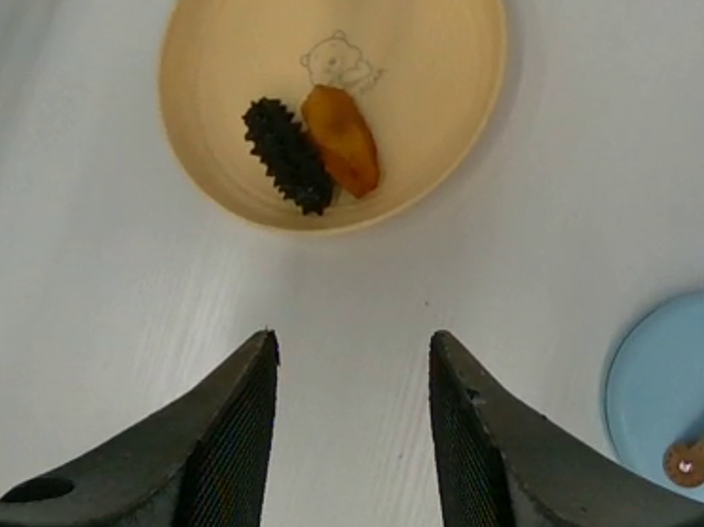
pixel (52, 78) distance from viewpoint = 47.7 cm
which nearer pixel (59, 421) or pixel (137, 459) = pixel (137, 459)
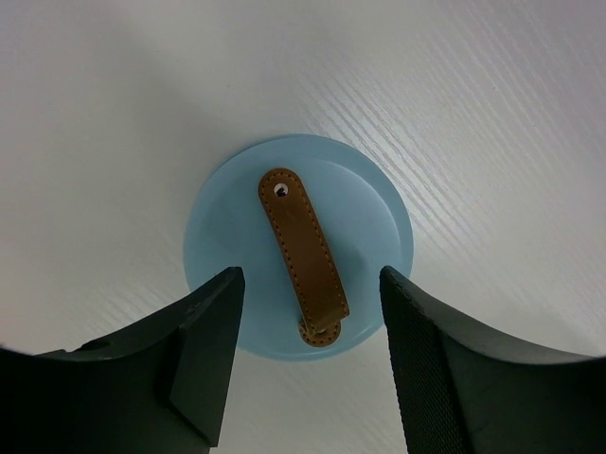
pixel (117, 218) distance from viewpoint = 17.3 cm
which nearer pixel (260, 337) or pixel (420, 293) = pixel (420, 293)
